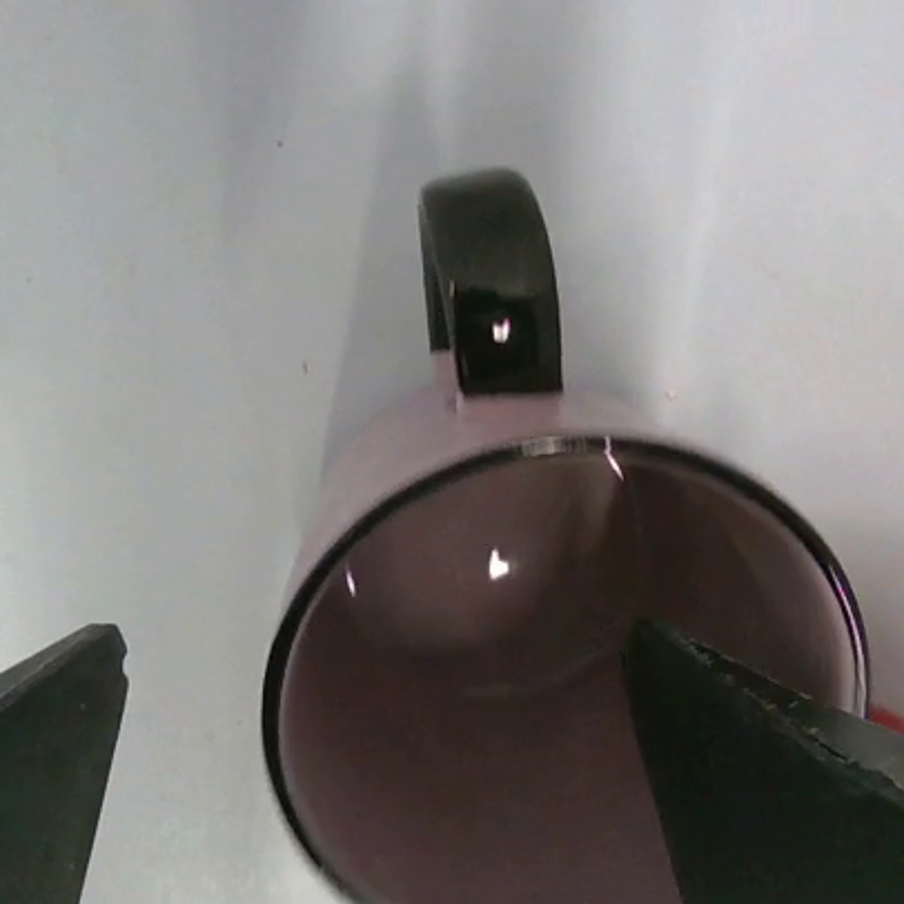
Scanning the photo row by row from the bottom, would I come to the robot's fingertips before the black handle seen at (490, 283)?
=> Yes.
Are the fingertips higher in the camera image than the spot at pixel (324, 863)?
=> Yes.
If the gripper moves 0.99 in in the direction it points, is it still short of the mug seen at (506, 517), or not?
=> Yes.
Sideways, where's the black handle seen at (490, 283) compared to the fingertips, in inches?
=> 0.6 in right.
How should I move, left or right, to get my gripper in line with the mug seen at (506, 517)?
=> Right.
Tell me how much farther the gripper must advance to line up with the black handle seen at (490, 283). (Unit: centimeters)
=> 1.3 cm.
